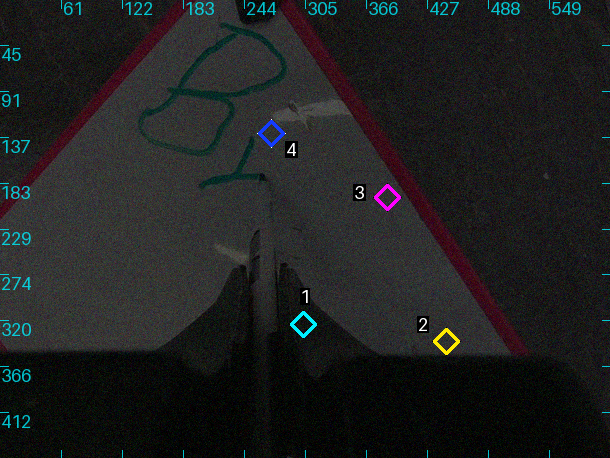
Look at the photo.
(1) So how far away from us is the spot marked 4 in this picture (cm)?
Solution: about 18.1 cm
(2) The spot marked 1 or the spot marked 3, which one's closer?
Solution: the spot marked 1
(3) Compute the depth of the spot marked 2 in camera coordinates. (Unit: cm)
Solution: about 19.2 cm
